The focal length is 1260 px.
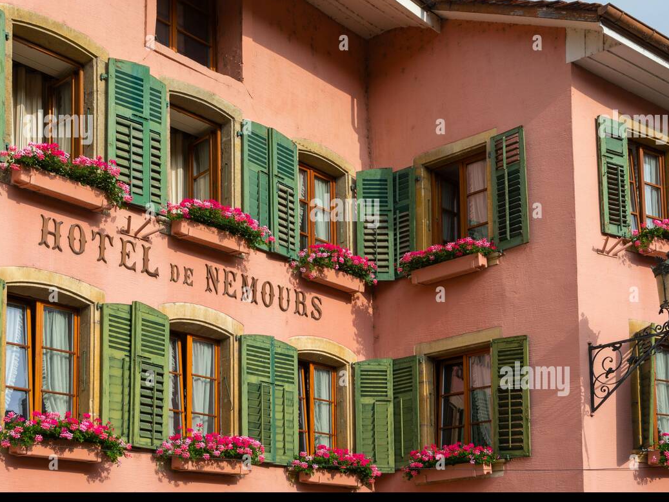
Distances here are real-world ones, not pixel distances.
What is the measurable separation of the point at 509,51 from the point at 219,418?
193 inches

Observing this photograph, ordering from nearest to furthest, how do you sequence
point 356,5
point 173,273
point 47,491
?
point 47,491 → point 173,273 → point 356,5

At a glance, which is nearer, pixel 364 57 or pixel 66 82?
pixel 66 82

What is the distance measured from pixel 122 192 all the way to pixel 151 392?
177 cm

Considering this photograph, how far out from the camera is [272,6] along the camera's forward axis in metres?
13.5

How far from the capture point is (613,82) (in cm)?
1310

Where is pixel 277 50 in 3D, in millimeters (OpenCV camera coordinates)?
(-616, -2149, 13474)

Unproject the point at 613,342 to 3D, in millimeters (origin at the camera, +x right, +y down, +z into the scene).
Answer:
(2680, 878, 12072)

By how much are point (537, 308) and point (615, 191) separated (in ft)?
4.86

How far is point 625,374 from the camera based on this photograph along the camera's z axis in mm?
11746

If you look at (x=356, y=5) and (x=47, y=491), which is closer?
(x=47, y=491)

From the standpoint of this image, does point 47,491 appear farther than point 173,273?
No

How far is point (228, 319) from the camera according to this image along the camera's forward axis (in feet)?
39.3

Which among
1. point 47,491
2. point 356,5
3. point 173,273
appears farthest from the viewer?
point 356,5

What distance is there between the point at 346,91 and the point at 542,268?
3.42 m

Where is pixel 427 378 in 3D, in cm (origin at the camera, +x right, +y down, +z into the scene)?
(97, 132, 1307)

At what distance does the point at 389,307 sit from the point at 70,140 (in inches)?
162

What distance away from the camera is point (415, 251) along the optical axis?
13.4 meters

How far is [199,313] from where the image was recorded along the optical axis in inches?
460

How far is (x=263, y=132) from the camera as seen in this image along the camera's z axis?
12903 millimetres

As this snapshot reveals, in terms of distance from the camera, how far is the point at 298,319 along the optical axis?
12822 mm

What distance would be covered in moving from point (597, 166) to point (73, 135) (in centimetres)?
516
